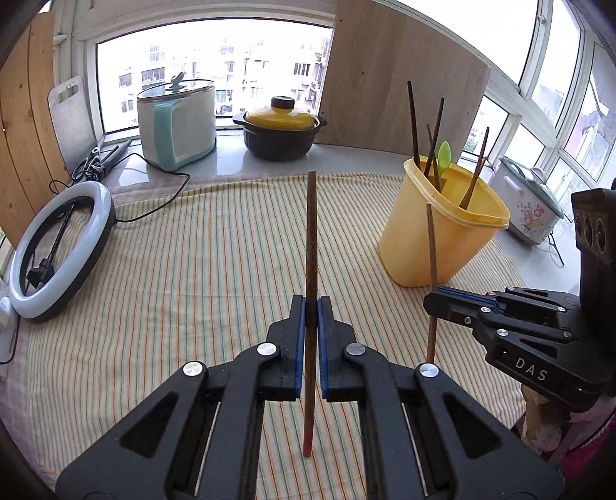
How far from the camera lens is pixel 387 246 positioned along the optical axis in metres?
0.300

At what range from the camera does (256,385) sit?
0.206 feet

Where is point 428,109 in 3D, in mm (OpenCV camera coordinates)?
(333, -380, 522)

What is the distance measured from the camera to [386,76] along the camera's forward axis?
17.31 inches

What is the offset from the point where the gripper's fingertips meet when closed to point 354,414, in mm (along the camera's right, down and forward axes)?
(44, 128, 52)

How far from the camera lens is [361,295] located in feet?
0.917

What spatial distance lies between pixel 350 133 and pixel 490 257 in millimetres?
437

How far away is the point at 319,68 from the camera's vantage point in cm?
48.1

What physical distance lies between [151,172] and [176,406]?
1.507 feet

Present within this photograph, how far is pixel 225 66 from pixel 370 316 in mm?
604

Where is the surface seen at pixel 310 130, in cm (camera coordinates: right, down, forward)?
(0.2, -21.8, 41.5)

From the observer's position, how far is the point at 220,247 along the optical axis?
0.291 meters

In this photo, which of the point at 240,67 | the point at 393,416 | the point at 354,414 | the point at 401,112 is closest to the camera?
the point at 393,416

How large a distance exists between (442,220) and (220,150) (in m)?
0.442

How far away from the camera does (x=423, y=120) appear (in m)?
0.547

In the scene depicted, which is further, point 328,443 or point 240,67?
point 240,67

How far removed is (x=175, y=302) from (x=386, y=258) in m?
0.266

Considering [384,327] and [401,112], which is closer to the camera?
[384,327]

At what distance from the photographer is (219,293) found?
0.814ft

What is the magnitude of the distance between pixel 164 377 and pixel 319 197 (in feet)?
1.123

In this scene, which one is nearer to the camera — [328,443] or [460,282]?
[328,443]

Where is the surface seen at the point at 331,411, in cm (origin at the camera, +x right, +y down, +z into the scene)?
(2.1, 15.6, 18.1)

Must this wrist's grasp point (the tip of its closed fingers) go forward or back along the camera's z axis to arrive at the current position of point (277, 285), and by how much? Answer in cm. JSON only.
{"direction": "forward", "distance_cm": 14.1}

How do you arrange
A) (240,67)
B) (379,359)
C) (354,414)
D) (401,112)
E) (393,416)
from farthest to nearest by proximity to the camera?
(401,112) → (240,67) → (354,414) → (379,359) → (393,416)

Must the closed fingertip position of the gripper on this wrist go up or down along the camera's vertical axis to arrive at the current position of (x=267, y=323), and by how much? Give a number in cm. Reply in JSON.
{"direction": "down", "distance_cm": 4.8}

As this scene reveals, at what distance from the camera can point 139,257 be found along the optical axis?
25.0cm

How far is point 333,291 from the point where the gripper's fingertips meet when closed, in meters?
0.151
